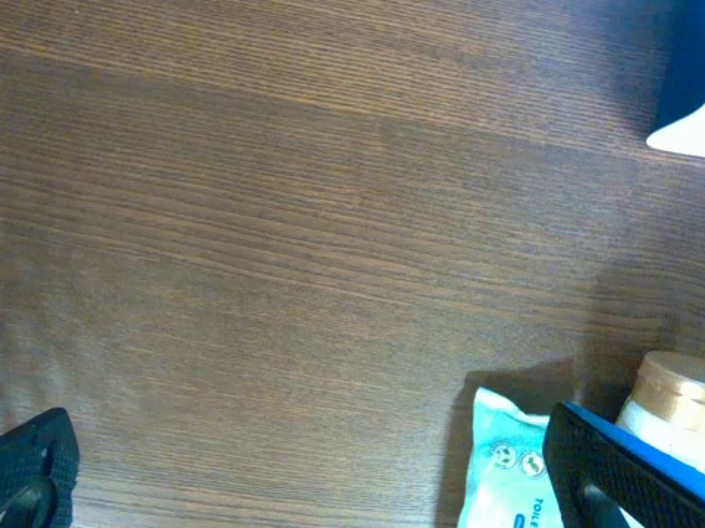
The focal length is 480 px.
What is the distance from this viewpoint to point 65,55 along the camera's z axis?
262 millimetres

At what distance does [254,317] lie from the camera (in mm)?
284

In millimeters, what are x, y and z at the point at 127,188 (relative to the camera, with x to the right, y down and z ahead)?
(-134, -45, 272)

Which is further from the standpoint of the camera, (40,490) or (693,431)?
(693,431)

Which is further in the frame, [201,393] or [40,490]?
[201,393]

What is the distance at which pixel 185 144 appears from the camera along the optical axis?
27.2 cm

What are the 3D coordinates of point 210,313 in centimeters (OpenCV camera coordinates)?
(-8.6, 3.0, 28.2)

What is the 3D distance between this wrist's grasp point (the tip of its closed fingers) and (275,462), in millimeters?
221

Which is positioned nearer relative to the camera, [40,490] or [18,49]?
[40,490]

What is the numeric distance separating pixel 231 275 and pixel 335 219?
0.070 metres

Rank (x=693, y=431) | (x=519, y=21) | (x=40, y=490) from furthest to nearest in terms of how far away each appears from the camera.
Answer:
(x=519, y=21) > (x=693, y=431) > (x=40, y=490)

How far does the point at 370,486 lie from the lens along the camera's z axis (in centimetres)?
29.9

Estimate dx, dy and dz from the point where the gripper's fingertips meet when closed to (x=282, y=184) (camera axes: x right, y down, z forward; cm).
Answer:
(-3.3, -8.1, 18.3)

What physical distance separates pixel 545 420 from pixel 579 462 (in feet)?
0.723

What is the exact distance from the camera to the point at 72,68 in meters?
0.263

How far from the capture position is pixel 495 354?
0.296 m

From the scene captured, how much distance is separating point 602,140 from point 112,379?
1.070ft

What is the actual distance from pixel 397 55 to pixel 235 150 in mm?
108

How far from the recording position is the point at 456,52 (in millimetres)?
278

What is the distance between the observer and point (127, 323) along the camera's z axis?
279 mm

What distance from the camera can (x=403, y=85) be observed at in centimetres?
27.8

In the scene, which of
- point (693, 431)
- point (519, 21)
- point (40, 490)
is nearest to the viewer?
point (40, 490)

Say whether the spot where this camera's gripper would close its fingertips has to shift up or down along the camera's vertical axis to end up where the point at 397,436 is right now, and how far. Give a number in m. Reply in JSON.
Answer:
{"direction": "down", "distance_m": 0.073}

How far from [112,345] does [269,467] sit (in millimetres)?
123

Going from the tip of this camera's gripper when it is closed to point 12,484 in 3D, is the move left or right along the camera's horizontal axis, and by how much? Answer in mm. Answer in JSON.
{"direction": "left", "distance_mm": 47}

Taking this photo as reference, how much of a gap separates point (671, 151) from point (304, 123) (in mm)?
215

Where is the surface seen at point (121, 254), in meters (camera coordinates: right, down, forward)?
(-0.139, -0.006, 0.275)
